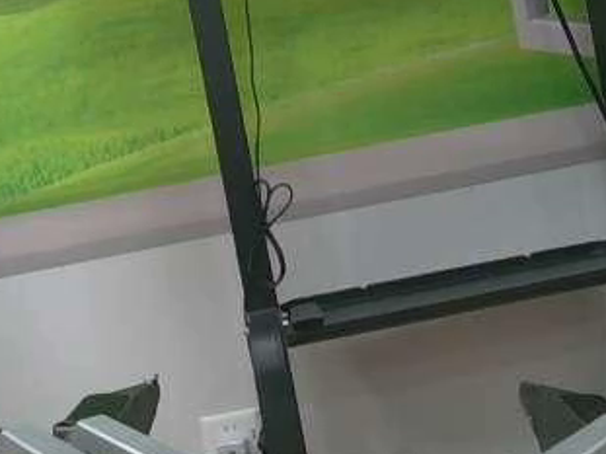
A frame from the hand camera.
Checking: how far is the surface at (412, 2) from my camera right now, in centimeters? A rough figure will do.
109 centimeters
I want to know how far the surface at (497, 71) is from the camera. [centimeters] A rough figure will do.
110 centimeters
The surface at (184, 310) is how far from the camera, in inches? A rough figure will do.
44 inches
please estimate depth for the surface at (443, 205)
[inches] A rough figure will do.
44 inches
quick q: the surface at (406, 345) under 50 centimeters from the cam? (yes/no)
No
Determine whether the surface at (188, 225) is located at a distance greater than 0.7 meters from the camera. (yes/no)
Yes
